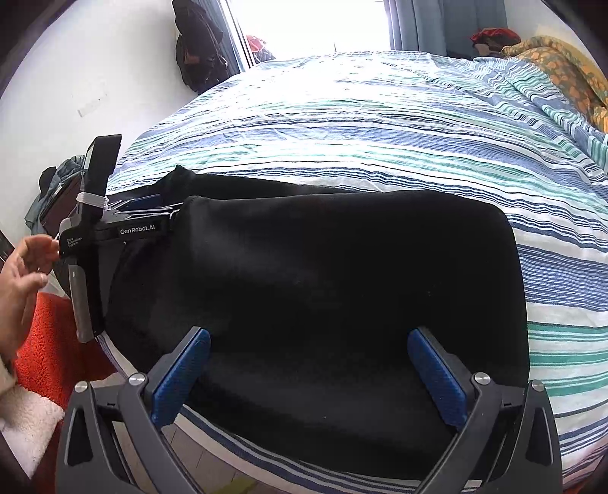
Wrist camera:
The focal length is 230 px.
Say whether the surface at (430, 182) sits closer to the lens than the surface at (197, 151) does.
yes
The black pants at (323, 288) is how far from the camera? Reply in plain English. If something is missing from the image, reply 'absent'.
The black pants at (323, 288) sits about 0.128 m away.
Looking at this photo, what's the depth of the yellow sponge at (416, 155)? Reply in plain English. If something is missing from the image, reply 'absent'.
absent
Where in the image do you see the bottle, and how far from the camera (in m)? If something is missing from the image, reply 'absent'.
absent
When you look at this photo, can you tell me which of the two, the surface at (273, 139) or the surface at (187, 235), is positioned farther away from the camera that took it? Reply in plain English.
The surface at (273, 139) lies farther out.
